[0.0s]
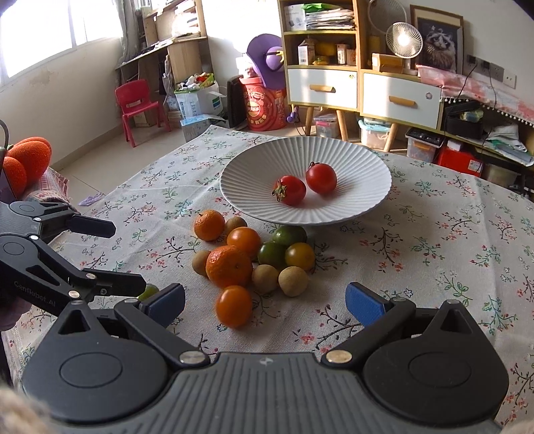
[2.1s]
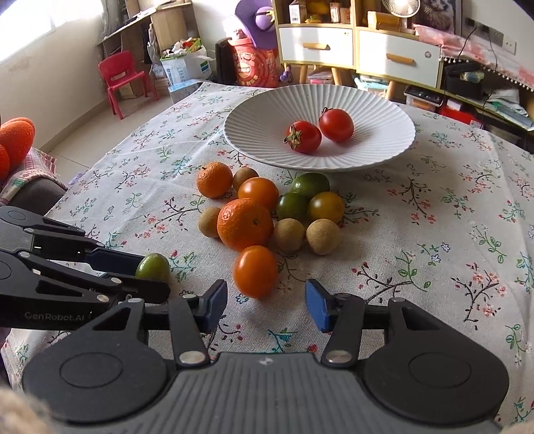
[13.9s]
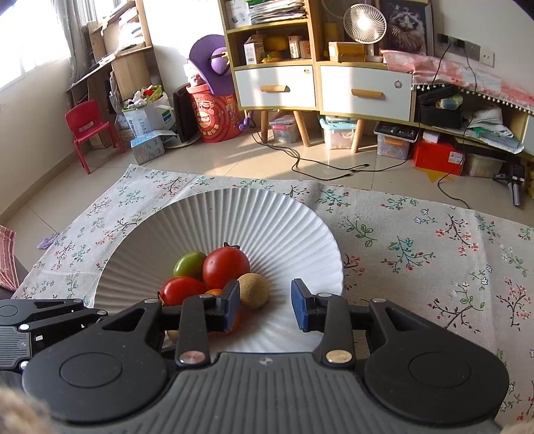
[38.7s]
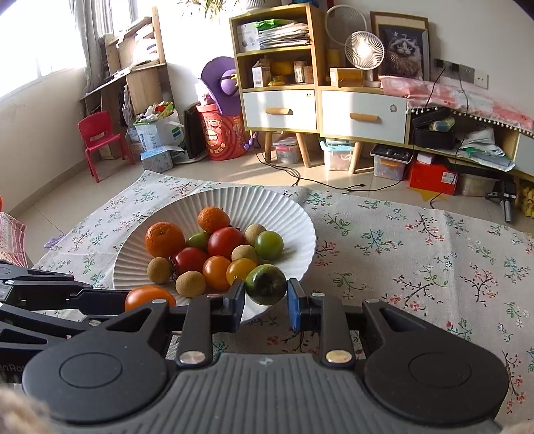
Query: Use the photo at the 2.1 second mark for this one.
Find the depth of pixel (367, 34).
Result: 735 mm.
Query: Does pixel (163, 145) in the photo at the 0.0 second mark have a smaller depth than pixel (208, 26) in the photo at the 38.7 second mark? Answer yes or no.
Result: No.
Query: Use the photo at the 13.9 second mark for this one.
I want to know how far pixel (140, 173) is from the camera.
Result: 429 mm.
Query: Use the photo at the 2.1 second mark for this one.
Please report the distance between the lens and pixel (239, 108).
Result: 279 mm.
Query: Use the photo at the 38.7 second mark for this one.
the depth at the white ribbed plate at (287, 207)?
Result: 275 mm.
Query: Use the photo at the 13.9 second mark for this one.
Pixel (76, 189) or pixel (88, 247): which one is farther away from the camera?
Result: Pixel (76, 189).
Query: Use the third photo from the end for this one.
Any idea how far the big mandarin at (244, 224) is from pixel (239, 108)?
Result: 180 mm.
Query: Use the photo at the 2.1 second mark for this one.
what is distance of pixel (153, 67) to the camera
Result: 1436 mm.
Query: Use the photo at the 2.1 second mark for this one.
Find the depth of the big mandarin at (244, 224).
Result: 170 mm.
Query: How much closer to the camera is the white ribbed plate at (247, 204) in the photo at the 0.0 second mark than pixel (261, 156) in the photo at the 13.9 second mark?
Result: 841 mm.
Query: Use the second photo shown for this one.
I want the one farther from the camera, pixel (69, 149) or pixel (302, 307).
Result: Pixel (69, 149).
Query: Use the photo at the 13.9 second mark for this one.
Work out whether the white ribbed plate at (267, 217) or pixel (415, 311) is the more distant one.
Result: The white ribbed plate at (267, 217).
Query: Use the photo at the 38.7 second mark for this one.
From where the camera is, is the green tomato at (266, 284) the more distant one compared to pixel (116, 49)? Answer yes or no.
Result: No.
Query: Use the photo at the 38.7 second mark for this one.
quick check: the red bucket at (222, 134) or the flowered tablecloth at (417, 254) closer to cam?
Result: The flowered tablecloth.
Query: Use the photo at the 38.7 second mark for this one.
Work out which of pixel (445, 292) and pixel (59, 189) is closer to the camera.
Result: Pixel (445, 292).
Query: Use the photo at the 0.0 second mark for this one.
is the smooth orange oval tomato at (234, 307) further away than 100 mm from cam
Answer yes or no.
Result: Yes.
